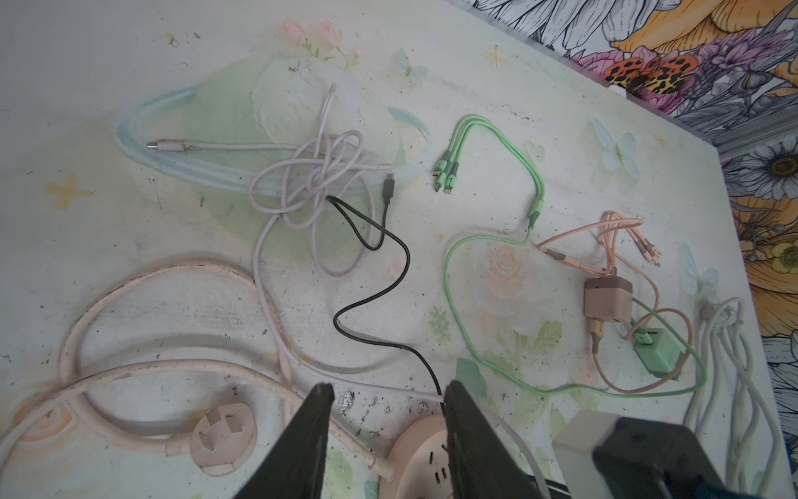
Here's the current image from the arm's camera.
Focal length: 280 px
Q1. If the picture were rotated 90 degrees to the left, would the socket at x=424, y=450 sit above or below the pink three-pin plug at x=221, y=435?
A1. above

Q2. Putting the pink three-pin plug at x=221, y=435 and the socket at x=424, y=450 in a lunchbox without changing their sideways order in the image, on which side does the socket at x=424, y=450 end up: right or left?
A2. right

